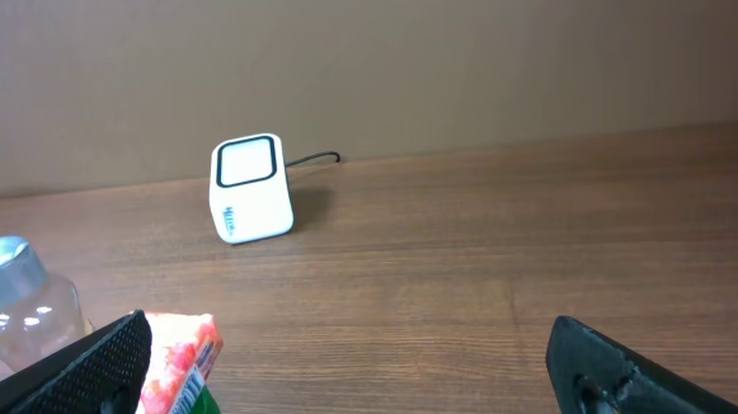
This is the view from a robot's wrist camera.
Q1. Which half, top or bottom, does the carton at (175, 357) occupy after the frame is given a three-quarter turn clockwise?
A1. bottom

Q2. Would it be wrong to say the part of the carton at (175, 357) is in the left half of the picture?
A2. no

